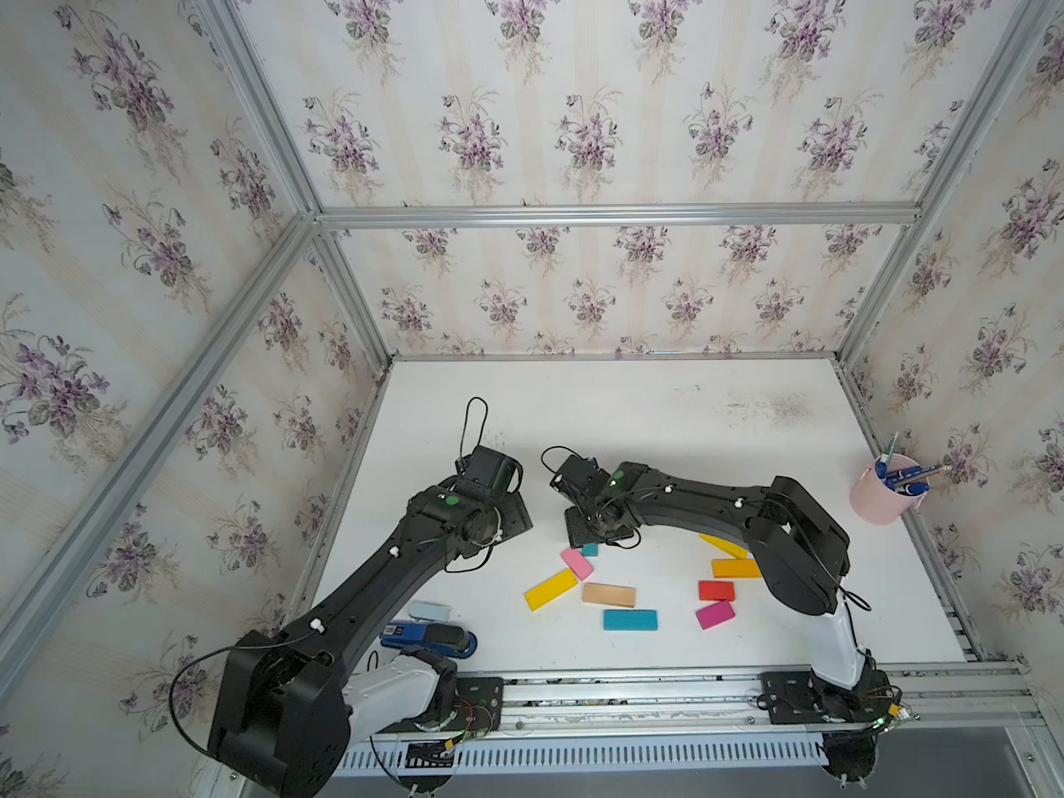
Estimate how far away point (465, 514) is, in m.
0.571
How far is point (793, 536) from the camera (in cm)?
55.3
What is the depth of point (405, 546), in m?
0.520
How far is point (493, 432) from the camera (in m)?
1.078
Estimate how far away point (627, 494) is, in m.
0.640
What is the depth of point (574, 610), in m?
0.843
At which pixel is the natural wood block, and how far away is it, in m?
(600, 594), 0.856 m
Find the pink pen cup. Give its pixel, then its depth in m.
(872, 501), 0.893 m
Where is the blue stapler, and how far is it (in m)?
(461, 643), 0.799 m
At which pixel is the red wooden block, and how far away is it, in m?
(723, 590), 0.855 m
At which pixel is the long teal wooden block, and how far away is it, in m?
(612, 620), 0.824 m
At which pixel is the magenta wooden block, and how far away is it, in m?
(715, 613), 0.835 m
